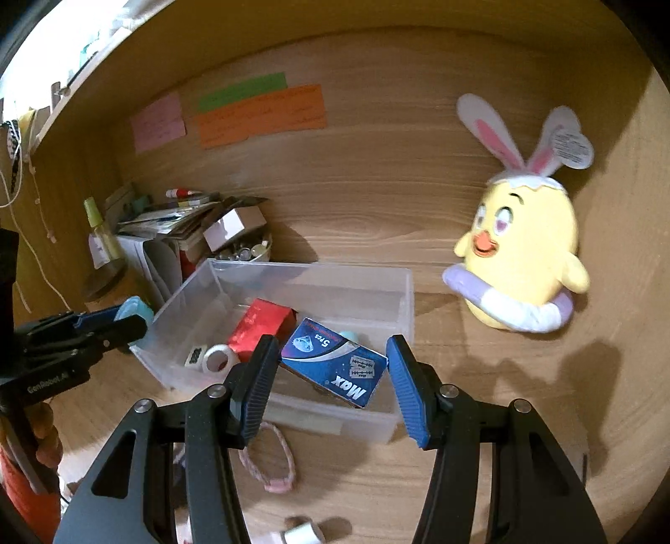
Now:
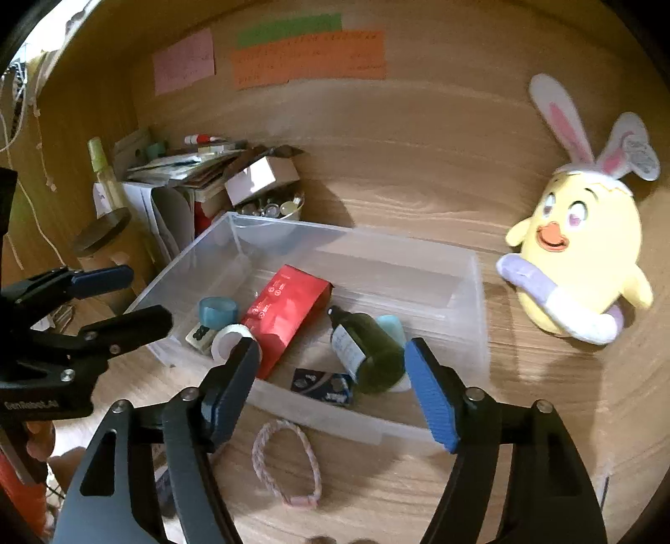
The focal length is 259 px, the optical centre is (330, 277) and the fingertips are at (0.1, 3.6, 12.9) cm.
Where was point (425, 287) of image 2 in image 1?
[375, 304]
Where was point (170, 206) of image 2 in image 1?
[160, 256]
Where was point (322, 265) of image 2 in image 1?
[289, 296]
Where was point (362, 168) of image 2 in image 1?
[318, 208]
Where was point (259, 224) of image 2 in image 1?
[235, 267]
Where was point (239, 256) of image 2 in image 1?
[220, 295]
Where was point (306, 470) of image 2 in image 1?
[282, 460]
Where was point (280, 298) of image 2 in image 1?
[253, 326]
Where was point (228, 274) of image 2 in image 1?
[213, 310]
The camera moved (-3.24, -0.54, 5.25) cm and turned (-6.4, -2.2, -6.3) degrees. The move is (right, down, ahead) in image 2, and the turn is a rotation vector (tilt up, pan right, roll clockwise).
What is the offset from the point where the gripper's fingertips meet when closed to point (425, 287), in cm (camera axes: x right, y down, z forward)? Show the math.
Match in image 1: (375, 304)
Lens distortion: too large to triangulate
Depth by eye ≈ 24.2 cm
Right of the camera ≈ 9.3 cm
Down from the camera ≈ 0.9 cm
Offset = (right, down, depth) - fingertips = (9.3, 0.9, 24.2) - (0.1, 3.6, 12.9) = (9.2, -2.7, 11.3) cm
Between the fingers? no
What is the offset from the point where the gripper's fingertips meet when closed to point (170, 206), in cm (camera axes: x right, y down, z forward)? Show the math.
Match in image 1: (160, 256)
Lens distortion: too large to triangulate
Depth by eye ≈ 26.3 cm
Right of the camera ≈ -19.5 cm
Down from the camera ≈ -8.6 cm
Offset = (right, down, depth) - fingertips = (-19.5, -8.6, 26.3) - (0.1, 3.6, 12.9) = (-19.6, -12.2, 13.4) cm
Between the fingers? no
